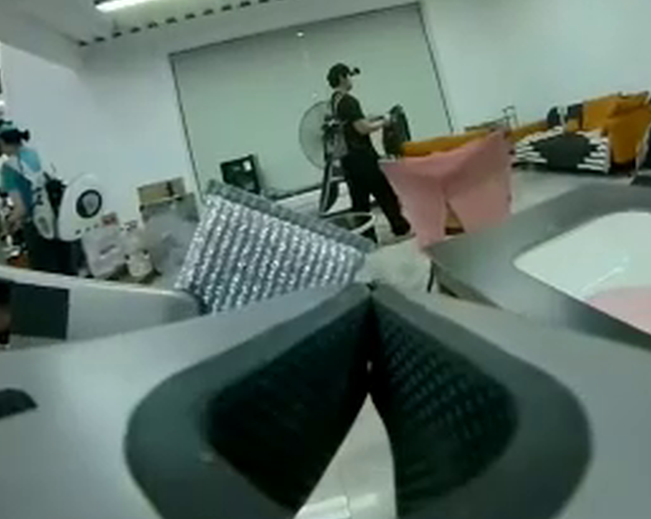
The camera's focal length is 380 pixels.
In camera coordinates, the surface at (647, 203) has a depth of 60 centimeters.
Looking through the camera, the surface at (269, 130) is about 449 centimeters away.
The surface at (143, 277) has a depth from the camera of 421 centimeters.
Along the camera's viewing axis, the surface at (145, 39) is 391 centimeters out.
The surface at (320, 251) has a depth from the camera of 21 centimeters.
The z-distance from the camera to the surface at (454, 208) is 175 centimeters.
